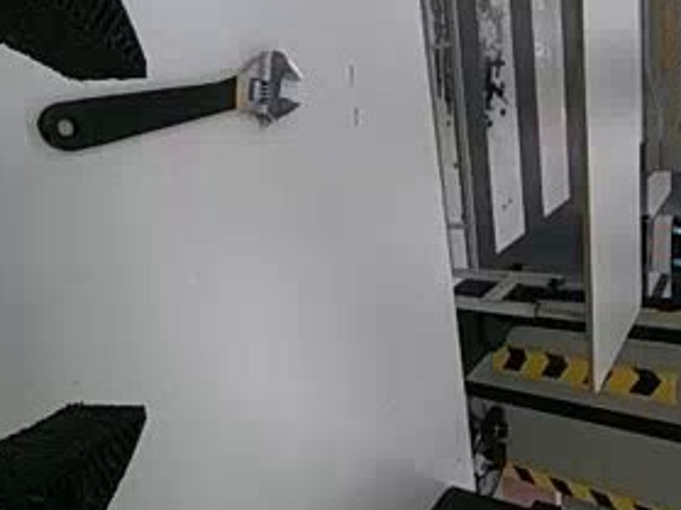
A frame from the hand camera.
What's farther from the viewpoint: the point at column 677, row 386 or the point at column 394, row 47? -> The point at column 677, row 386
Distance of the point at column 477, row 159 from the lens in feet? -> 7.8 feet
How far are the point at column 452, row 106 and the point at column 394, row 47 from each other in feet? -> 5.7 feet
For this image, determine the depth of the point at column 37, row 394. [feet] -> 0.9 feet
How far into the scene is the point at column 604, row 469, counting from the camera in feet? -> 7.9 feet
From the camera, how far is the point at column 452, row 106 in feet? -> 7.0 feet
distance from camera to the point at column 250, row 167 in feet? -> 1.3 feet
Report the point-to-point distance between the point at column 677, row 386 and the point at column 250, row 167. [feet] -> 7.9 feet
